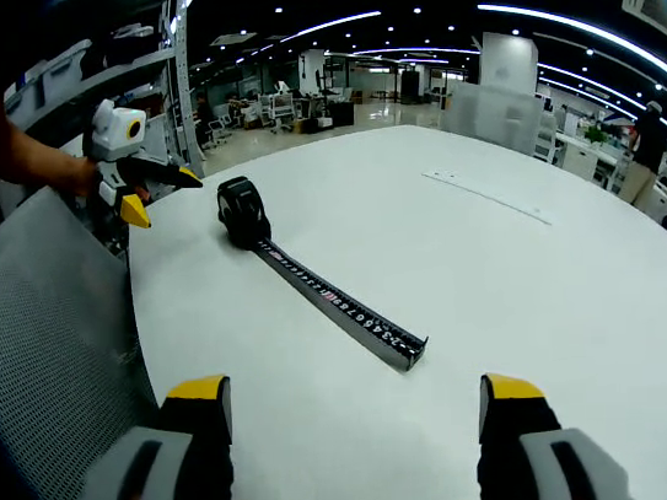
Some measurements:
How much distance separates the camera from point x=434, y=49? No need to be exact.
4.5 m
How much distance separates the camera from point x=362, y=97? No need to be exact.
5.3 m
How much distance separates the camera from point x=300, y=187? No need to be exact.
0.5 m
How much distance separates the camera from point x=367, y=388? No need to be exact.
0.2 m
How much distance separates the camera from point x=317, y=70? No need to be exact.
5.0 m
